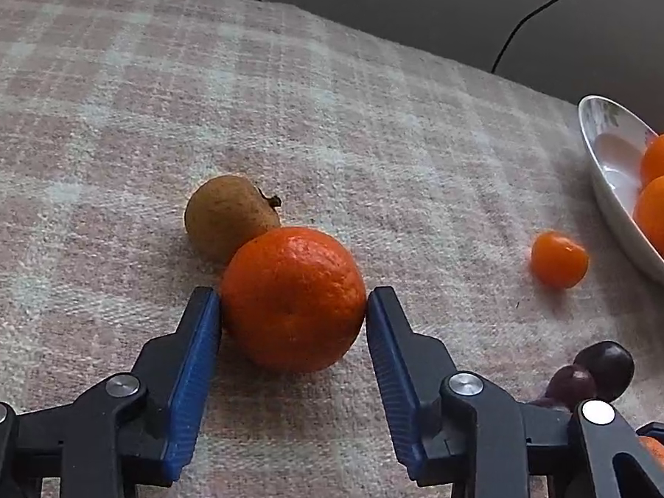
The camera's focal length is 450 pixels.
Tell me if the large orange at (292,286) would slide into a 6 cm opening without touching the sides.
Yep

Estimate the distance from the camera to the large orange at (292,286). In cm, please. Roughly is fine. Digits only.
11

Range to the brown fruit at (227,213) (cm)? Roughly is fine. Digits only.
13

